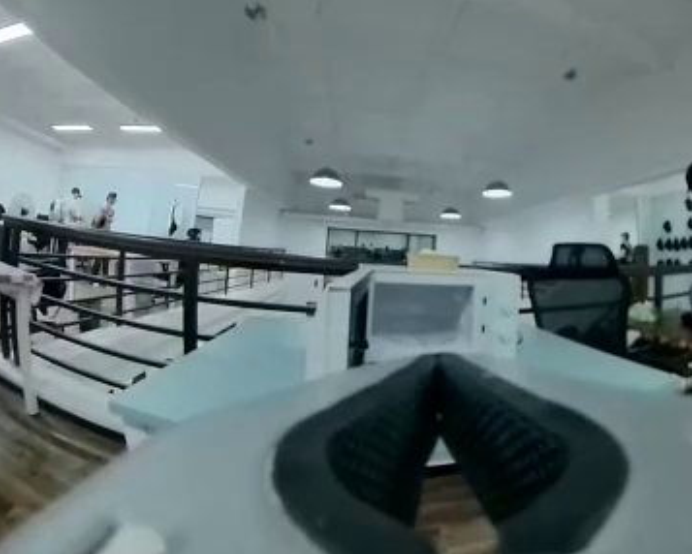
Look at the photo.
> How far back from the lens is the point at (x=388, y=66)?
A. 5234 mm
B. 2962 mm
B
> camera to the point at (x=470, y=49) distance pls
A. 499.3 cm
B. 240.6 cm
B
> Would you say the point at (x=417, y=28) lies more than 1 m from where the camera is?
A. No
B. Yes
B
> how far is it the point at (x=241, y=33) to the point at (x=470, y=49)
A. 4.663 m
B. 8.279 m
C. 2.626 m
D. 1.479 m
C
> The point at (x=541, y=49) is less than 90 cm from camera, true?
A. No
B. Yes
A
